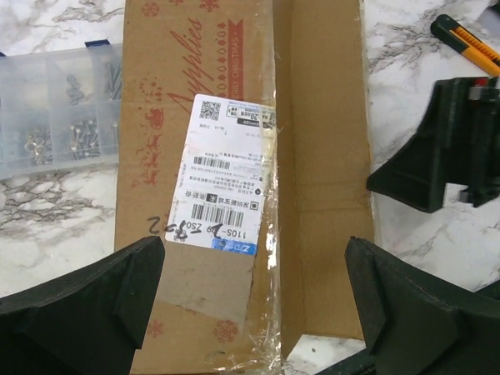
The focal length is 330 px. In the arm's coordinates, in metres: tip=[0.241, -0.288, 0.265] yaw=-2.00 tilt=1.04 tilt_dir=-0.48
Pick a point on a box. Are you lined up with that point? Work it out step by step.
Box: pixel (60, 96)
Spot straight below the gripper: (250, 250)
Offset right in the image ≈ -0.231 m
Offset up in the image ≈ 0.190 m
Image right, in the arm's axes = (cos(yaw), sin(yaw)) = (cos(-2.00), sin(-2.00)) = (-0.416, -0.909)
Image up, in the arm's axes = (-sin(yaw), cos(yaw)) = (0.909, -0.416)
Move = offset right × image right + offset up × image up = -0.231 × (-0.416, -0.909) + 0.190 × (0.909, -0.416) = (0.269, 0.131) m
New position = tip + move = (0.241, -0.288) + (0.269, 0.131) = (0.510, -0.157) m
Distance to move = √(0.269² + 0.131²) = 0.299 m
Lined up (within 0.02 m)? 0.299 ≥ 0.02, so no
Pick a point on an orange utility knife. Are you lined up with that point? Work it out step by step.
Orange utility knife: pixel (445, 28)
Spot straight below the gripper: (250, 250)
Offset right in the image ≈ 0.259 m
Offset up in the image ≈ 0.294 m
Image right, in the arm's axes = (cos(yaw), sin(yaw)) = (cos(-2.00), sin(-2.00)) = (-0.416, -0.909)
Image up, in the arm's axes = (-sin(yaw), cos(yaw)) = (0.909, -0.416)
Move = offset right × image right + offset up × image up = 0.259 × (-0.416, -0.909) + 0.294 × (0.909, -0.416) = (0.160, -0.358) m
New position = tip + move = (0.241, -0.288) + (0.160, -0.358) = (0.401, -0.646) m
Distance to move = √(0.160² + (-0.358)²) = 0.392 m
Lined up (within 0.02 m)? 0.392 ≥ 0.02, so no
